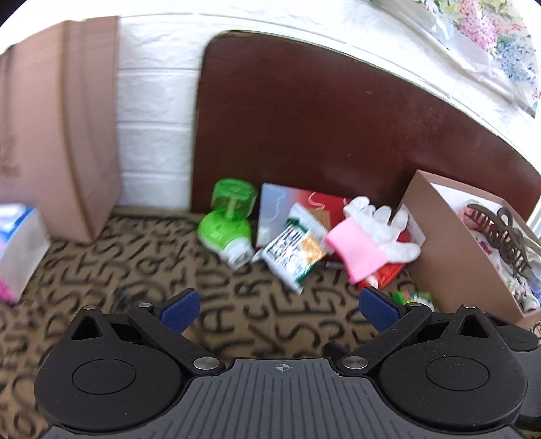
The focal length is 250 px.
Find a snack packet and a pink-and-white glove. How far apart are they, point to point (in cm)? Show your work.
Snack packet: at (294, 248), depth ≈ 26.5 cm
Pink-and-white glove: at (368, 241), depth ≈ 28.7 cm
Gap across the image ≈ 9.0 cm
Depth gap = 28.7 - 26.5 = 2.2 cm
Distance = √(gap across the image² + depth gap²) = √(9.0² + 2.2²) = 9.3 cm
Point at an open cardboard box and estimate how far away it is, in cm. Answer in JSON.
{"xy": [453, 250], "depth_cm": 25.0}
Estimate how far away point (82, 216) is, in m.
0.213
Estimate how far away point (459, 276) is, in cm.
23.6
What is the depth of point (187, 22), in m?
0.207
